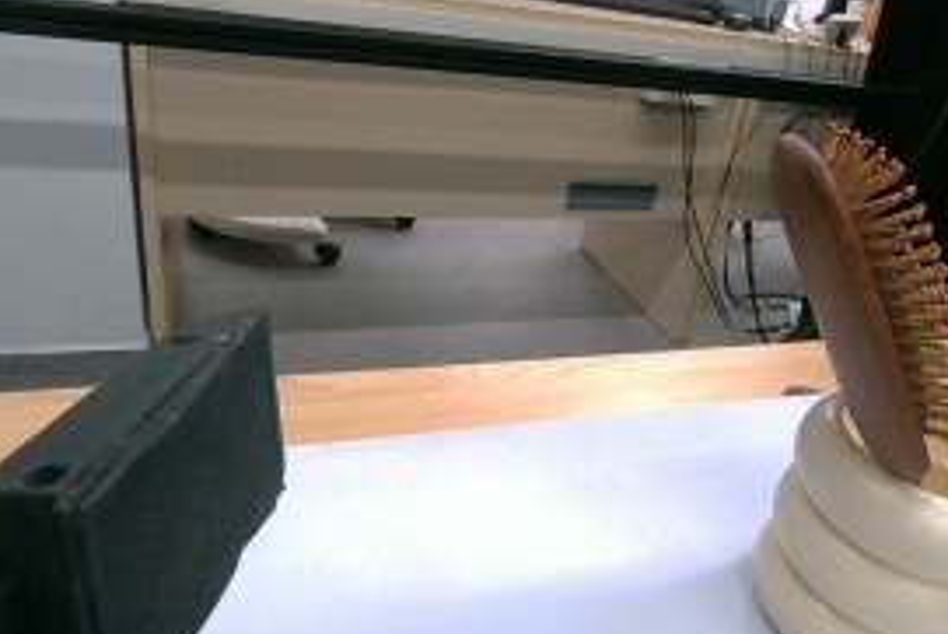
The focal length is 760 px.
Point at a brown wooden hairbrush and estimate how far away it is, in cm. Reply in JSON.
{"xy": [865, 246], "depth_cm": 23.9}
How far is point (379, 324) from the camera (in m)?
1.723
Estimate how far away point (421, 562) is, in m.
0.336
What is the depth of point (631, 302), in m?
2.015
